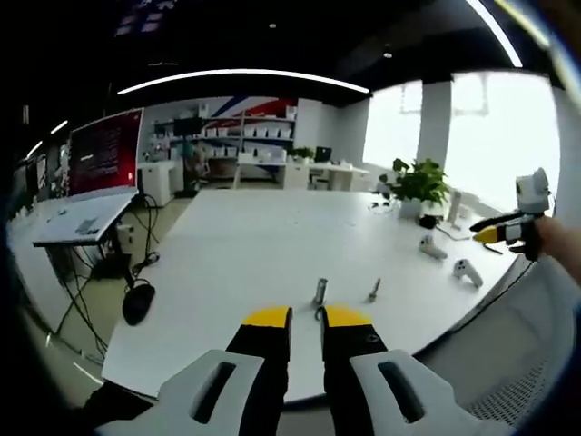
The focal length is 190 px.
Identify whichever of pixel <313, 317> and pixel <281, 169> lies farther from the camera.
Pixel <281, 169>
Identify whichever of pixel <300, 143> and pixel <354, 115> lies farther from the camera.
Pixel <300, 143>
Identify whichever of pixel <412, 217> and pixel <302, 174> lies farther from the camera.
Pixel <302, 174>
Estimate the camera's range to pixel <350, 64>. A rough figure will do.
3.1 m
